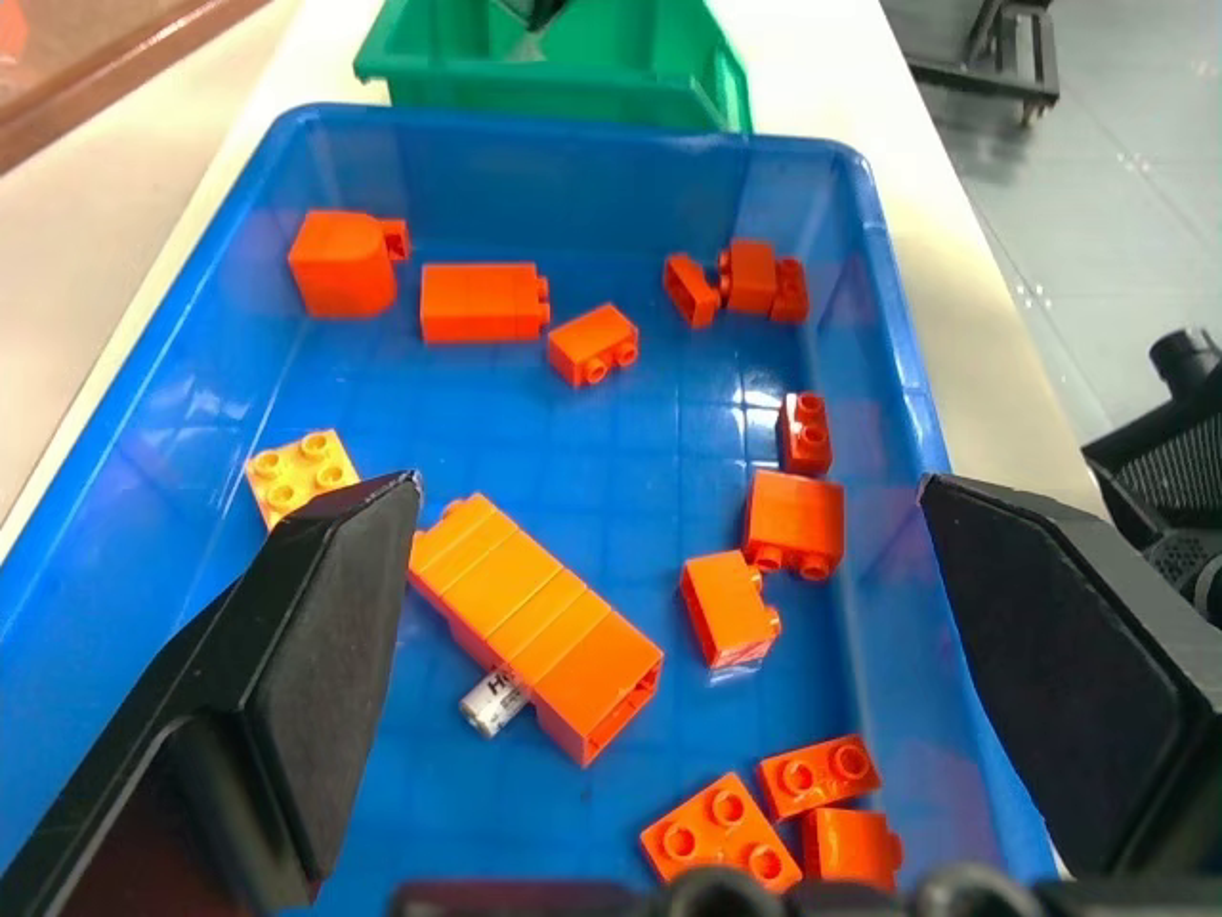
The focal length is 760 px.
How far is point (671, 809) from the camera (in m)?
0.20
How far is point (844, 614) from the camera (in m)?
0.23
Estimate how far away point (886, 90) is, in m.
0.46
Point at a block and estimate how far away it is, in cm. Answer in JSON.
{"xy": [736, 629], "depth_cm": 21.2}
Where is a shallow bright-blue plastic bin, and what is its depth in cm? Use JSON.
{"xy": [625, 472], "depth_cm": 25.9}
